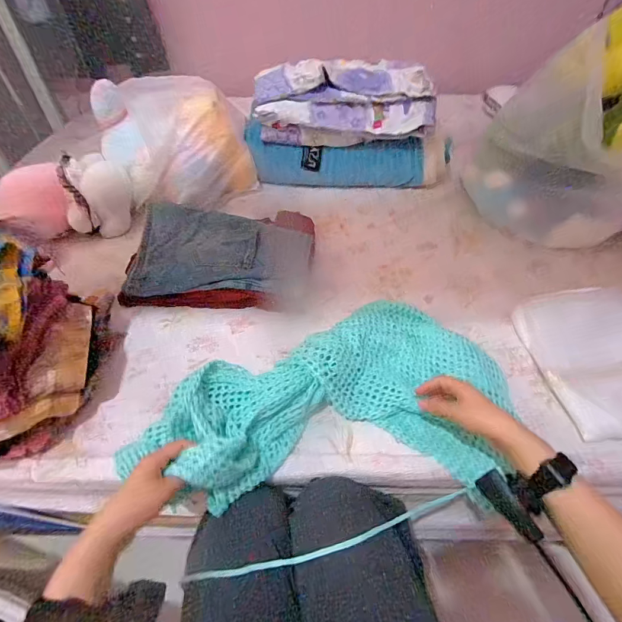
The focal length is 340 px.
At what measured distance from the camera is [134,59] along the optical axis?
1.28 meters

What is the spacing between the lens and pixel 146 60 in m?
1.28

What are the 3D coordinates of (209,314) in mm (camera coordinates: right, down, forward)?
(-192, 7, 652)

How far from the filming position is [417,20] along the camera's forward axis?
3.622ft

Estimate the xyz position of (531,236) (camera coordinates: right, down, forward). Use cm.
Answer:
(49.8, -17.0, 77.5)

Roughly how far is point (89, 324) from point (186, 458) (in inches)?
11.14

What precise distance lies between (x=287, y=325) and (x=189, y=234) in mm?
280

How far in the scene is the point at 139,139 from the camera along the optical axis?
2.538 ft

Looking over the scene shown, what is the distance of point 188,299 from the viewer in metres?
0.63

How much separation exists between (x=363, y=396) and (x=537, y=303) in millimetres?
387

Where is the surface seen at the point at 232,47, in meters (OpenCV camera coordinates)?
(-0.300, -1.007, 1.307)

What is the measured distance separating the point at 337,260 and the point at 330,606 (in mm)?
579

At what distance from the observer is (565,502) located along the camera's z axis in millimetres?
336

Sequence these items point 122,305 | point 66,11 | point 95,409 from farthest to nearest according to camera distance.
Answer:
point 66,11, point 122,305, point 95,409

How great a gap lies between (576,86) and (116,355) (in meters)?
0.89

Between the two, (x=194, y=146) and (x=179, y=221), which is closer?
(x=179, y=221)

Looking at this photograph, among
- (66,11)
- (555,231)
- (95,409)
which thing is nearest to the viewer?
(95,409)

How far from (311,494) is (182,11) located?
157.8 centimetres

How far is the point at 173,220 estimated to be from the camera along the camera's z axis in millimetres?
701

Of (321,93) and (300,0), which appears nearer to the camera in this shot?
(321,93)

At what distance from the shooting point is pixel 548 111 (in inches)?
23.87

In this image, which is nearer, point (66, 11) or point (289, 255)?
point (289, 255)

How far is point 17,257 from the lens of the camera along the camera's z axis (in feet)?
1.40
